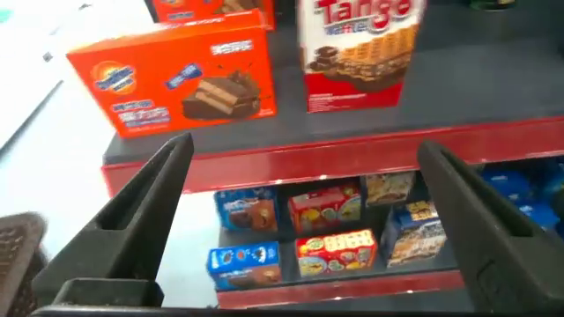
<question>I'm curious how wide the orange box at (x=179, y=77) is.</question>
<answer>9.6 cm</answer>
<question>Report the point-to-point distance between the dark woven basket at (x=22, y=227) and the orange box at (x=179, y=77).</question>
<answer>24.2 cm</answer>
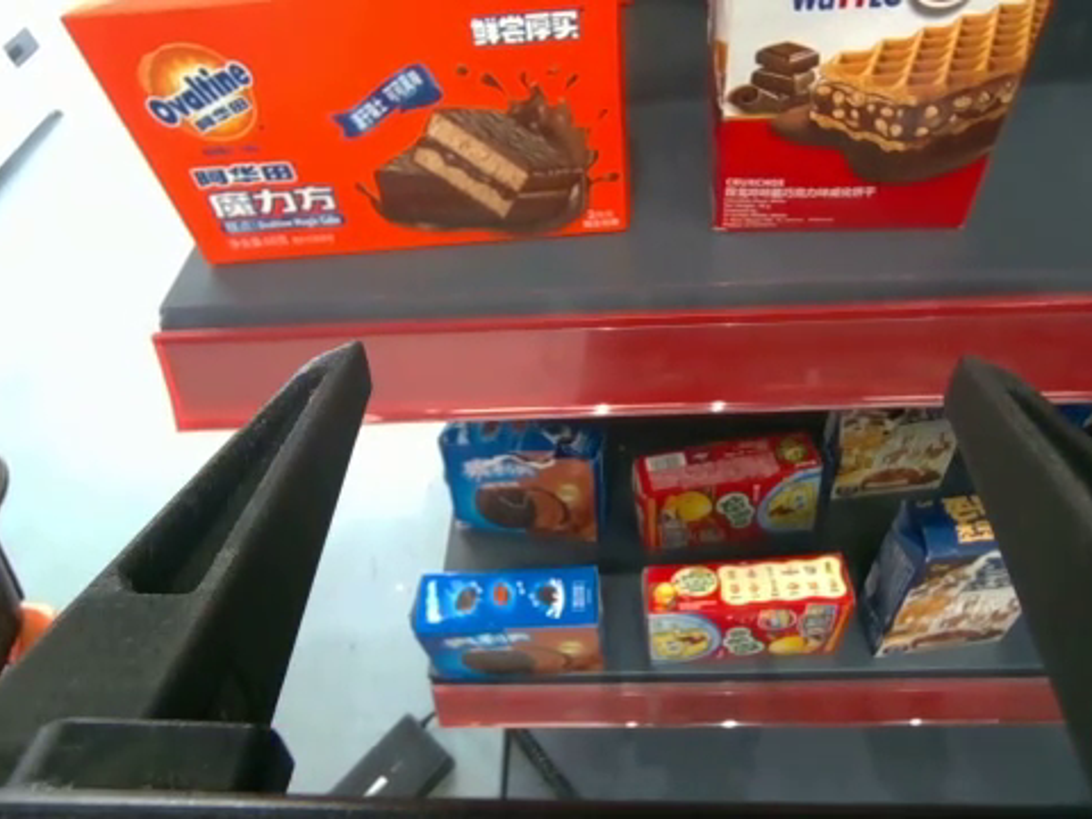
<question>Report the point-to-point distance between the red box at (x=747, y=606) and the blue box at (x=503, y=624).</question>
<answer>16.5 cm</answer>
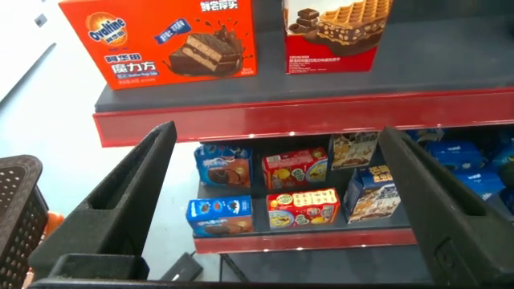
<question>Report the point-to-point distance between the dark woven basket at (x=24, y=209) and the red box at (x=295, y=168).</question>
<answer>45.7 cm</answer>
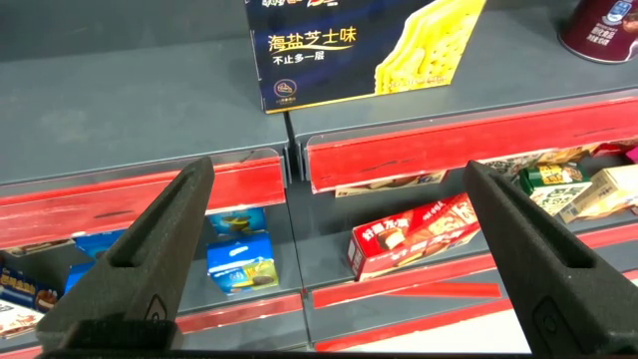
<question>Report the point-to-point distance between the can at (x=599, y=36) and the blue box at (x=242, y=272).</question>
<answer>50.1 cm</answer>
